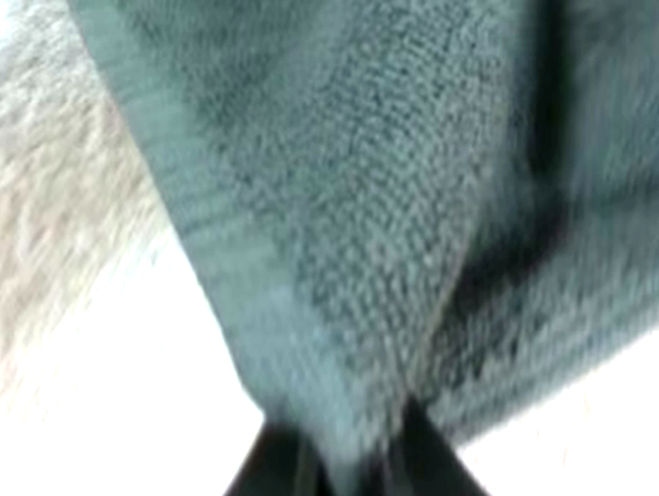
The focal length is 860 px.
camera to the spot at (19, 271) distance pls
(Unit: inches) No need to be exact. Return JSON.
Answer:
{"answer_in": 10}
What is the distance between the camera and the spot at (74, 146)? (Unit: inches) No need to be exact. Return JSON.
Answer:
{"answer_in": 10}
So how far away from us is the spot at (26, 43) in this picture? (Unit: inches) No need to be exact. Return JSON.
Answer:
{"answer_in": 10}
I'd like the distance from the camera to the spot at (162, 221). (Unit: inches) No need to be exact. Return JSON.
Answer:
{"answer_in": 11}
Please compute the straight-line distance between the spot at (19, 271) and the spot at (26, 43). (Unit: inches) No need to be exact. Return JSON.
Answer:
{"answer_in": 3}
